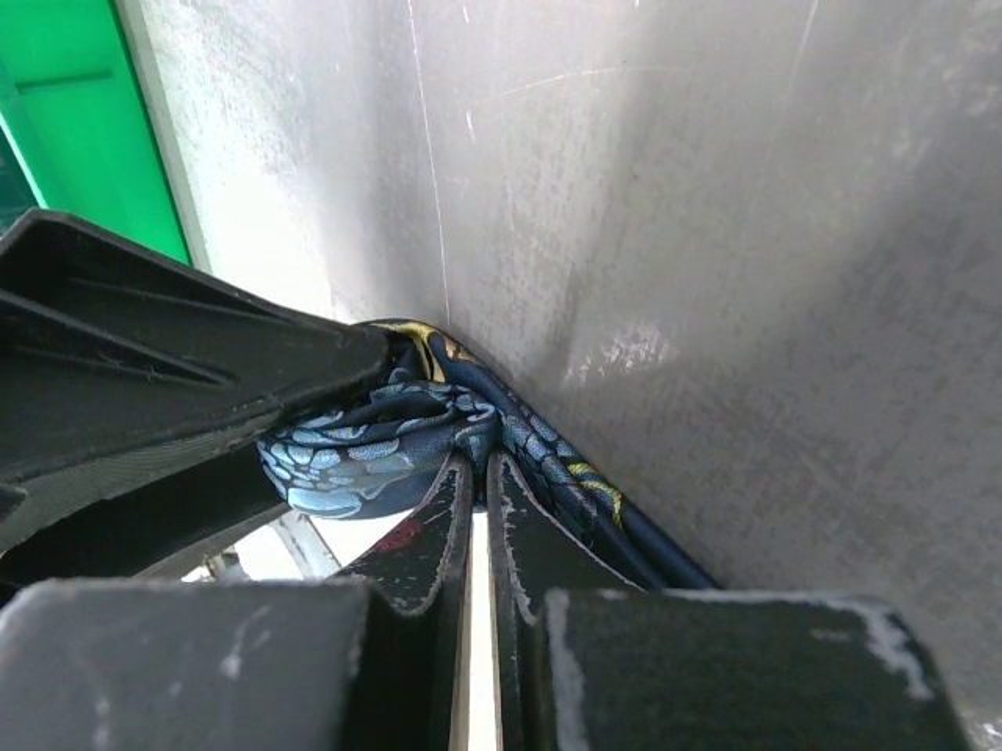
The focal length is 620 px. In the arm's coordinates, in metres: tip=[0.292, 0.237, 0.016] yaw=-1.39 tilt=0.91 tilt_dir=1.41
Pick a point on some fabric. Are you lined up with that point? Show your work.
Fabric: pixel (360, 460)
Going straight down, the gripper lands at: (485, 463)
Error right in the picture ≈ -0.006 m
Error up in the picture ≈ 0.013 m
Picture right, in the arm's axes = (cos(yaw), sin(yaw)) = (cos(-1.39), sin(-1.39)) = (0.180, -0.984)
Picture up, in the arm's axes = (-sin(yaw), cos(yaw)) = (0.984, 0.180)
Move = error right × picture right + error up × picture up = -0.006 × (0.180, -0.984) + 0.013 × (0.984, 0.180) = (0.012, 0.008) m
Goal = tip + move = (0.292, 0.237) + (0.012, 0.008) = (0.304, 0.245) m
Length of the move = √(0.012² + 0.008²) = 0.014 m
Lined up (within 0.02 m)? 0.014 < 0.02, so yes
